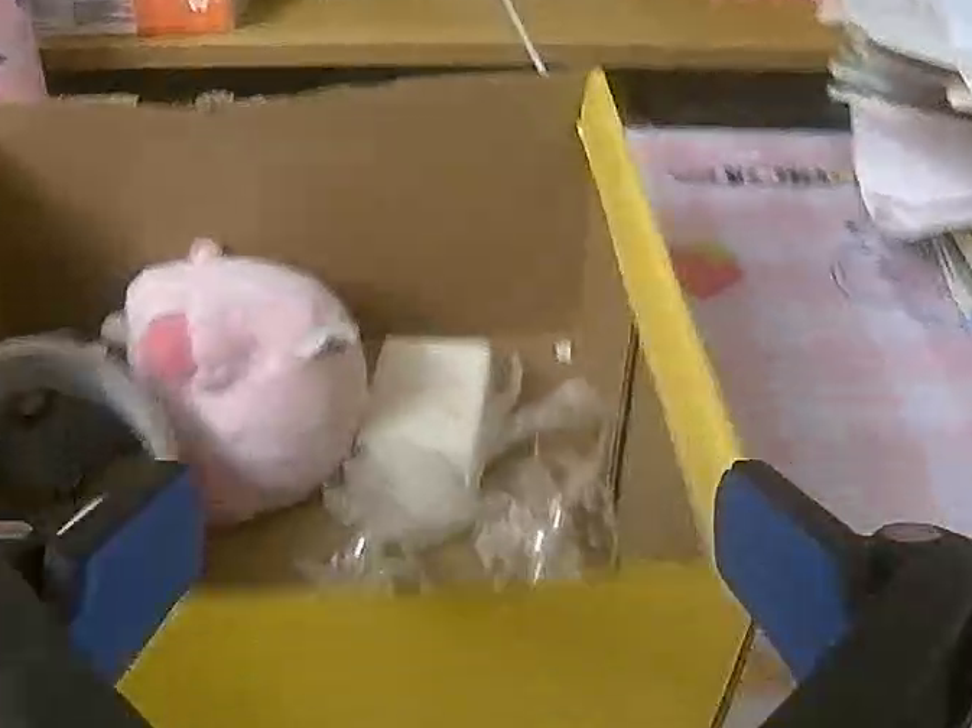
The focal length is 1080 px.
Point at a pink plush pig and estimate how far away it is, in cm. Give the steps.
Location: (253, 360)
Endpoints: (167, 413), (350, 318)
Apparent span = √((350 − 167)² + (413 − 318)²) = 206 px
True span ≈ 6.5 cm
Depth = focal length × true span / apparent span = 1080 × 6.5 / 206 = 34.1 cm
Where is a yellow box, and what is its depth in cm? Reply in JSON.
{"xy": [454, 204], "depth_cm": 37.4}
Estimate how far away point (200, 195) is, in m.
0.370
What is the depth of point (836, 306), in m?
0.451
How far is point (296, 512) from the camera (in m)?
0.352
